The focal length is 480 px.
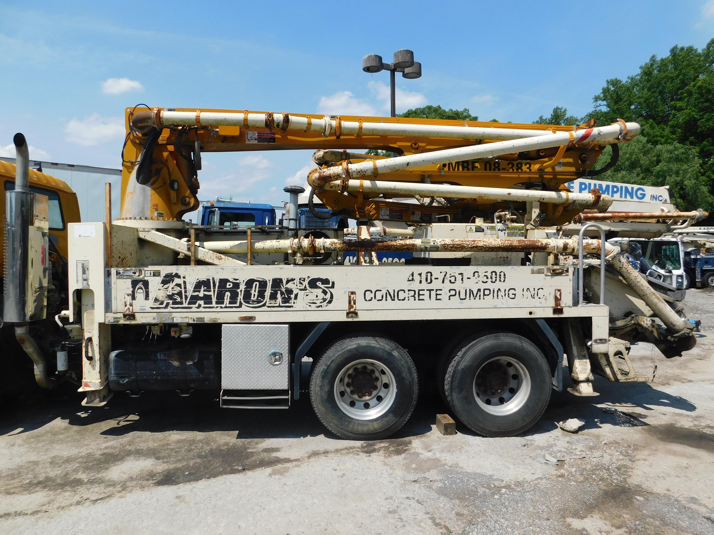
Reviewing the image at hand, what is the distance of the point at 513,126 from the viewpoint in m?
5.58

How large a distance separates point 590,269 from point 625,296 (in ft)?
1.92

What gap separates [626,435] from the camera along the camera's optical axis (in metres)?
4.81

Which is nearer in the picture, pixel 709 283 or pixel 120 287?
pixel 120 287

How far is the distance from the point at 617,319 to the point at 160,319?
15.8 ft

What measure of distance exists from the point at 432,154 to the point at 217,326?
2.82m

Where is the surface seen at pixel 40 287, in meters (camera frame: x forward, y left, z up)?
(4.55, 3.00, -0.19)

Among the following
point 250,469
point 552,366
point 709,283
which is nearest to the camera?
point 250,469

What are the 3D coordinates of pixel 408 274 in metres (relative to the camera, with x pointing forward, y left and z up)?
(4.54, -0.49, -0.07)

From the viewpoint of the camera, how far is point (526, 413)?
4.76 metres

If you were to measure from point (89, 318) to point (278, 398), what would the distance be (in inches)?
74.3

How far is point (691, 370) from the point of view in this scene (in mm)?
7359

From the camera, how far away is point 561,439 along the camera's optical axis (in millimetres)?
4703

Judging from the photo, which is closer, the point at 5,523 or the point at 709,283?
the point at 5,523

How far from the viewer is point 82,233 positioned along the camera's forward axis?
4309 mm

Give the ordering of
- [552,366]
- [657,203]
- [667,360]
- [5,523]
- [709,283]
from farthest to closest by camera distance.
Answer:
[709,283] > [657,203] > [667,360] > [552,366] > [5,523]

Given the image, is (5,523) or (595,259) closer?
(5,523)

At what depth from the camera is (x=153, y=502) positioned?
140 inches

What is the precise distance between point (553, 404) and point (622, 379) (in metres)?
1.03

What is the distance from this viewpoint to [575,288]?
479 centimetres

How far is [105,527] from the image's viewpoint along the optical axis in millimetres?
3262

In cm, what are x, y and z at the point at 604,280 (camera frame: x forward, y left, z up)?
(489, -252, -13)

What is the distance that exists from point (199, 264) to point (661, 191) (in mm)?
12093
